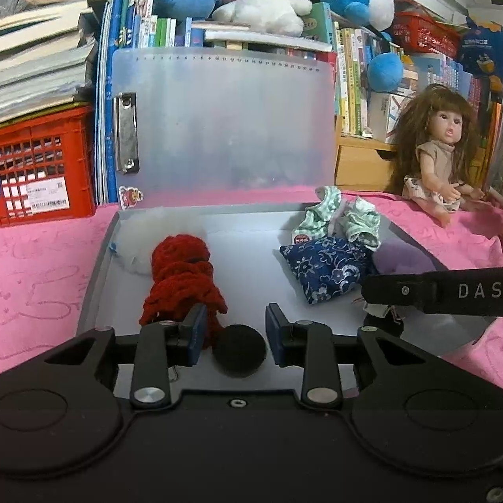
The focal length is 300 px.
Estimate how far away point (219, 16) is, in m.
0.407
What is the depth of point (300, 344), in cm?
9.7
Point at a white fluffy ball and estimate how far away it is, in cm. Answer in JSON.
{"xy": [143, 242], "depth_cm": 24.7}
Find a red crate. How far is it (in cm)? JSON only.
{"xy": [9, 175], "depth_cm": 30.0}
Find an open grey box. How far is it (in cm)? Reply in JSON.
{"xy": [250, 274], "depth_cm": 25.9}
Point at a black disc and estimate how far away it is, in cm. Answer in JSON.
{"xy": [239, 355], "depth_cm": 16.9}
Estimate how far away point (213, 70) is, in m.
0.340
